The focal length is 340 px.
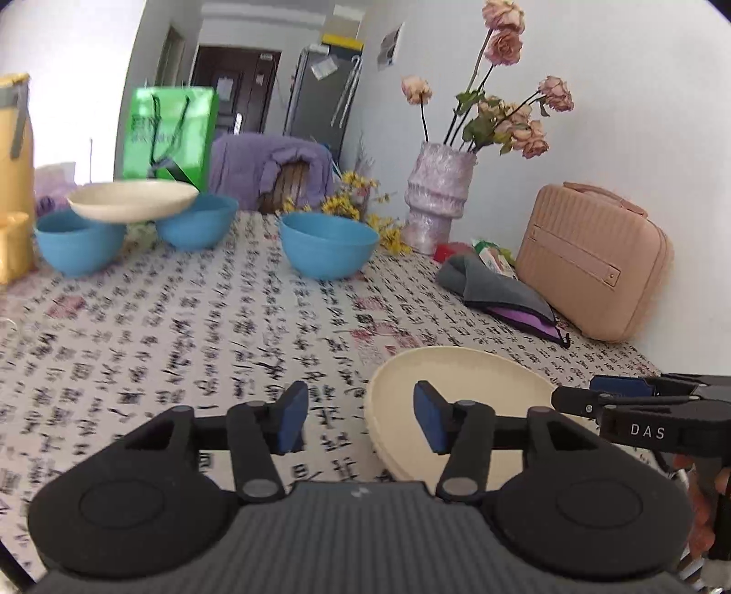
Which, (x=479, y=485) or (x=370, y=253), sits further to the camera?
(x=370, y=253)

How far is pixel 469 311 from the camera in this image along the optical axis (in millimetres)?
496

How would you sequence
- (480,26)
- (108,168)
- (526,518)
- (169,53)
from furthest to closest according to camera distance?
(169,53)
(108,168)
(480,26)
(526,518)

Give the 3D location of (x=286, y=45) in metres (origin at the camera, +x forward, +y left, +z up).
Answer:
(3.602, 1.031, 3.558)

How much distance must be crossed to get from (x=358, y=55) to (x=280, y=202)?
7.835 feet

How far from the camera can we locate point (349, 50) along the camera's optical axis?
2.55 m

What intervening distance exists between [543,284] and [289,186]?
3.150 ft

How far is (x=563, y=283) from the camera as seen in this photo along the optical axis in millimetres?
556

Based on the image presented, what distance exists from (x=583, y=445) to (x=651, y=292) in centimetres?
57.5

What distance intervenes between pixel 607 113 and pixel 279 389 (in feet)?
2.92

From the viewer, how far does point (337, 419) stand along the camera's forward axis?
0.834ft

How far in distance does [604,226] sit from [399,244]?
1.265ft

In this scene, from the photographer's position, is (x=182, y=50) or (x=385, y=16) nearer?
(x=385, y=16)

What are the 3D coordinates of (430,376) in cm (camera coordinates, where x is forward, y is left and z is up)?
(30.7, -6.3, -6.6)

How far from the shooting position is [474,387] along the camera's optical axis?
30.8 centimetres

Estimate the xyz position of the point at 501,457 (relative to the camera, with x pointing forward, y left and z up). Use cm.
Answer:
(24.3, -11.5, -12.5)

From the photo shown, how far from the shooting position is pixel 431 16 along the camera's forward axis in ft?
4.54

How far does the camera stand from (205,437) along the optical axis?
85 mm

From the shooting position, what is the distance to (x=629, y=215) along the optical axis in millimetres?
408

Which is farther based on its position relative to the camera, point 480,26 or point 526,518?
point 480,26

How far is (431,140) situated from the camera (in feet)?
4.74

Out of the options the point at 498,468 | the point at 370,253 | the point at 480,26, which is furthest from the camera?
the point at 480,26

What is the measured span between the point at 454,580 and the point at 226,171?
1313 millimetres
